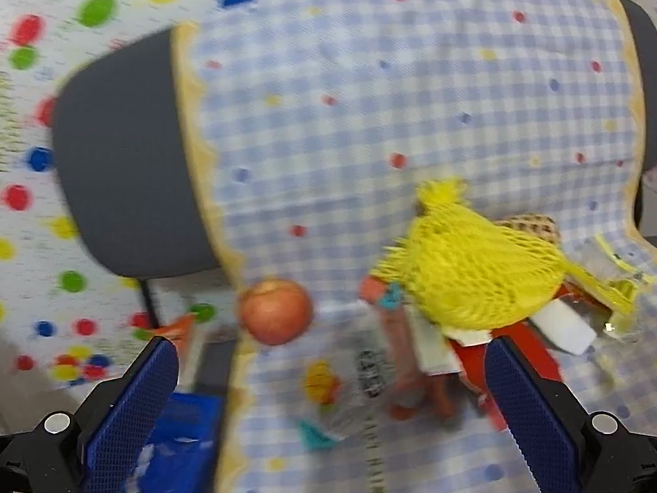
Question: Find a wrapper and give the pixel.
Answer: (364, 390)

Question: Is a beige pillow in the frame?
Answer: Nope.

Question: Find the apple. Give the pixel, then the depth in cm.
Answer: (275, 312), 40 cm

